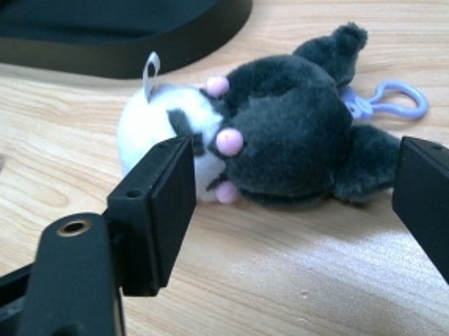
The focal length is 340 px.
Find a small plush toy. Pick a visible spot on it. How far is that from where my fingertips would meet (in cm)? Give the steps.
Where the fingertips would meet: at (293, 167), depth ≈ 11.2 cm
Small plush toy: at (286, 154), depth ≈ 13.2 cm
Forward = object depth - fingertip depth = 13.2 - 11.2 = 2.0 cm
Right of the fingertips ≈ -0.1 cm
Down from the fingertips ≈ -0.4 cm
Straight-line distance = √(forward² + right² + down²) = √(2.0² + (-0.1)² + (-0.4)²) = 2.0 cm
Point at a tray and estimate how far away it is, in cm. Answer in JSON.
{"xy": [76, 16], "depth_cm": 31.8}
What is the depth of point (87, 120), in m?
0.222
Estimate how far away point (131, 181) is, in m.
0.075
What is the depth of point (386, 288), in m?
0.128
